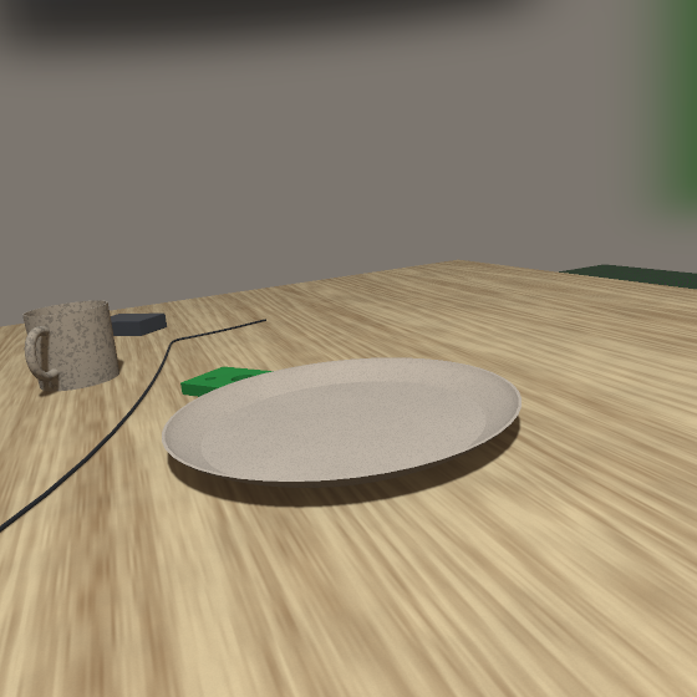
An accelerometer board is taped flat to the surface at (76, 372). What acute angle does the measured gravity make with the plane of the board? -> 1°
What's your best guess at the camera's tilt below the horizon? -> 14°
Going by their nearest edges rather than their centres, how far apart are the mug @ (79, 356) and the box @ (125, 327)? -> 7 in
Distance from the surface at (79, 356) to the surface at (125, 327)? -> 11 in
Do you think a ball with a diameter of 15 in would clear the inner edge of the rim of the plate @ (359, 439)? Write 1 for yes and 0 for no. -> 0
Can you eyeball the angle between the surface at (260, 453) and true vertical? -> 90°
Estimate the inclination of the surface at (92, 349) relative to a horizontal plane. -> 89°
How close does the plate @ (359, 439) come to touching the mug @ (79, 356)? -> 8 in
